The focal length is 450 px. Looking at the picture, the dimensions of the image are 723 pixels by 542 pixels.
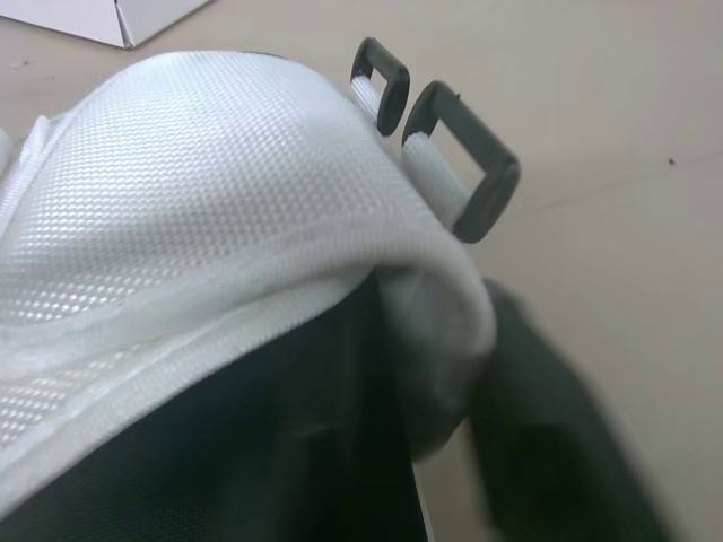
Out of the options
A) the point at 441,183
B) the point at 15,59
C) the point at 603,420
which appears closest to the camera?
the point at 603,420

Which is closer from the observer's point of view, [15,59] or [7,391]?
[7,391]

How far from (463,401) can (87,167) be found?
77 millimetres

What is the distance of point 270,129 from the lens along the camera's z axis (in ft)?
0.242

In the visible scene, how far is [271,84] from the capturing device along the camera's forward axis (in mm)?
87

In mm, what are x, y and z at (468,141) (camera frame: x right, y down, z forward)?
(22, -27, 91)

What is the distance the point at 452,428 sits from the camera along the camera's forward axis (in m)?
0.068

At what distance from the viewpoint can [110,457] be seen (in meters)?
0.070

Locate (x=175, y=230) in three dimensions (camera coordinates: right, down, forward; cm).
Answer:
(-2.8, -0.6, 6.6)

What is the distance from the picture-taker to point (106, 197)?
7.3 centimetres

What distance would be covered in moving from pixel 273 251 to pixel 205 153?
2.4 cm

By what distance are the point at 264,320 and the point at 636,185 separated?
17.6cm

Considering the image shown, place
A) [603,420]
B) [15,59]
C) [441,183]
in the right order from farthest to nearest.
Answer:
[15,59], [441,183], [603,420]

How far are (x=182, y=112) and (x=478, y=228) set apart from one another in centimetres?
6.0

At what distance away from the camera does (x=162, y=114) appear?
0.084 meters

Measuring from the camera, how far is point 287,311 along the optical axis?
6.3 centimetres

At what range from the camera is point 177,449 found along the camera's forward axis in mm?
69

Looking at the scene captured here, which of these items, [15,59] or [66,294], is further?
[15,59]

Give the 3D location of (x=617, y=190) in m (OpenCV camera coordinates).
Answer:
(0.103, -0.033, 0.177)

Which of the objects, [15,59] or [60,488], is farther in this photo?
[15,59]

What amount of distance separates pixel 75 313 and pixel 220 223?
0.086 feet

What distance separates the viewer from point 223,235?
0.213 ft

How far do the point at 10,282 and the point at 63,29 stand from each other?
0.263m
